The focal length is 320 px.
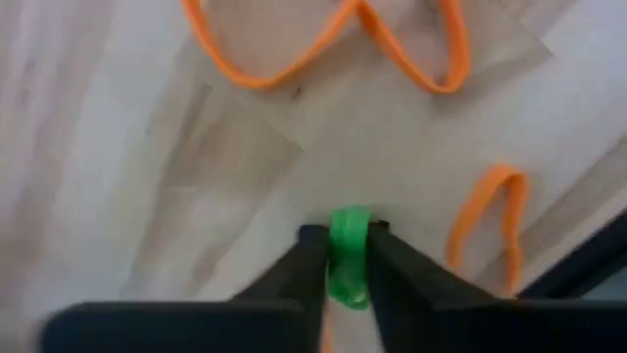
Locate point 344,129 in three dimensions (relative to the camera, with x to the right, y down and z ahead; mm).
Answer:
(8, -14, 90)

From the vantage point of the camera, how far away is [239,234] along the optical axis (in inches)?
4.17

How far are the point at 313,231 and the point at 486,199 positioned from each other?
53 millimetres

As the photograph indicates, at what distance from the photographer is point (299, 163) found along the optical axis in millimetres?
94

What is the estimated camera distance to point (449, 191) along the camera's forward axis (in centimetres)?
9.6

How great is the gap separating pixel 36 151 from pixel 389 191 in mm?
108

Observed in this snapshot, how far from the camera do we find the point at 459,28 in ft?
0.250

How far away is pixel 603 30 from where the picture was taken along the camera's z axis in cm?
7.7

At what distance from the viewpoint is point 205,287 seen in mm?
116

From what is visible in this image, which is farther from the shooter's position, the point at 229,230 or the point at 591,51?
the point at 229,230

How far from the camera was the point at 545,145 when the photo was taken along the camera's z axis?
0.292 feet

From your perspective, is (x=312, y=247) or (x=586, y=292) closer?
(x=312, y=247)

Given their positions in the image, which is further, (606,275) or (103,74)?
(606,275)

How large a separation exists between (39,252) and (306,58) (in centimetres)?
11.6

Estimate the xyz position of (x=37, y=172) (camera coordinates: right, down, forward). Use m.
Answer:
(-0.088, -0.002, 0.099)

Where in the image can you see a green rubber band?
(349, 257)

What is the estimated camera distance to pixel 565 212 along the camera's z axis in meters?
0.098

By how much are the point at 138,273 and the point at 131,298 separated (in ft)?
0.046
